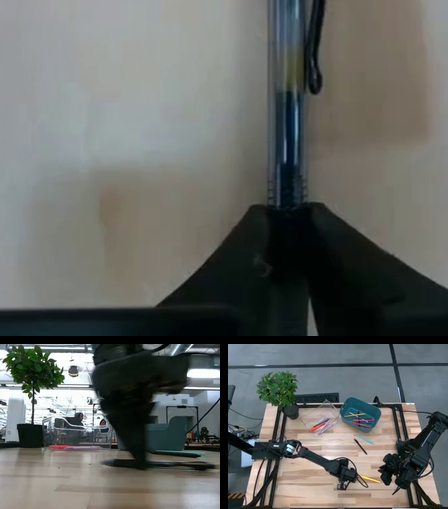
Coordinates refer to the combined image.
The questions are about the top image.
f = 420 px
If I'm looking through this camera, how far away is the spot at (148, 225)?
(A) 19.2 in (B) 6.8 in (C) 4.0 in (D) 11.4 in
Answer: (C)
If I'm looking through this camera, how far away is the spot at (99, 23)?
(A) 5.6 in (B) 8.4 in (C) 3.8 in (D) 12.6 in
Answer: (C)
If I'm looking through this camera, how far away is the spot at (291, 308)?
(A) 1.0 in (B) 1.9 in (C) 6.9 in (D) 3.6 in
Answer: (D)
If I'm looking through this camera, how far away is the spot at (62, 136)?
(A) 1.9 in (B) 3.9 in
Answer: (B)
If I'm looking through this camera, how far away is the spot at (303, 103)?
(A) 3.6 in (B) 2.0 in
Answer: (A)
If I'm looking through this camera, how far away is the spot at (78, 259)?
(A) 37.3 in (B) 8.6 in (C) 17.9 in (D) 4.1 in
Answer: (D)
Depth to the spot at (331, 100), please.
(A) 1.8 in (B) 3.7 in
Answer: (B)
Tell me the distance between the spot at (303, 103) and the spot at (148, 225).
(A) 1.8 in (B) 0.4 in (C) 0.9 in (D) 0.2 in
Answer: (A)
